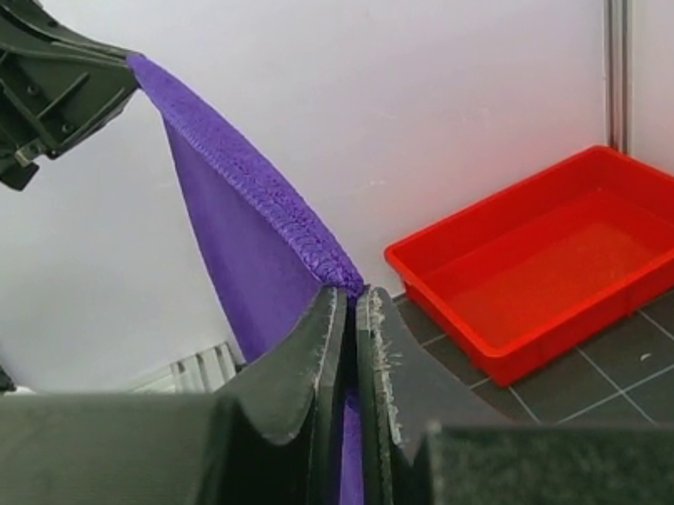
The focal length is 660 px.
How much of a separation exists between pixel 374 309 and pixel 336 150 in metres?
0.824

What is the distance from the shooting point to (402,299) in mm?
1011

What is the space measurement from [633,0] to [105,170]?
0.788 m

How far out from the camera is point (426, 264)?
3.382 ft

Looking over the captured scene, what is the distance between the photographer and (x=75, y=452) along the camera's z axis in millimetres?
34

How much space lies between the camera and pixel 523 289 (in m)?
0.963

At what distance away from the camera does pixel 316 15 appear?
826 millimetres

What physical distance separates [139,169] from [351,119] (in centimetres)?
29.5

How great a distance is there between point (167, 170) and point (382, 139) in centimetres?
30.6

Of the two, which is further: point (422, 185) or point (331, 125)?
point (422, 185)

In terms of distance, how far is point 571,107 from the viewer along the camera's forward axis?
1.028 meters

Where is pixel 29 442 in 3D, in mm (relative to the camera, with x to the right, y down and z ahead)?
(-16, 10, 34)

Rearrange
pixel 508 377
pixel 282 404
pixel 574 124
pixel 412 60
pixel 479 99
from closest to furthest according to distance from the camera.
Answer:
pixel 282 404
pixel 508 377
pixel 412 60
pixel 479 99
pixel 574 124

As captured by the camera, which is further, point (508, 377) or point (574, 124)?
point (574, 124)

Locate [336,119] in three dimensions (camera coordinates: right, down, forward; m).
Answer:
(-0.001, -0.187, 0.909)

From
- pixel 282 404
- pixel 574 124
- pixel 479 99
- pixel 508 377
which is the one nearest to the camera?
pixel 282 404

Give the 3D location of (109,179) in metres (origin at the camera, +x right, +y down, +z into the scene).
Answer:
(-0.293, -0.096, 0.851)

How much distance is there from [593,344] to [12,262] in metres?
0.766

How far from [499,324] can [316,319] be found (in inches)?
33.09

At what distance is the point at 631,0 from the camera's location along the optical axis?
3.063ft

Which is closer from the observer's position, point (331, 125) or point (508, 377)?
point (508, 377)

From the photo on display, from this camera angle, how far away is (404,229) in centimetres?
103.9

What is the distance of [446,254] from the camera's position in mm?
1039
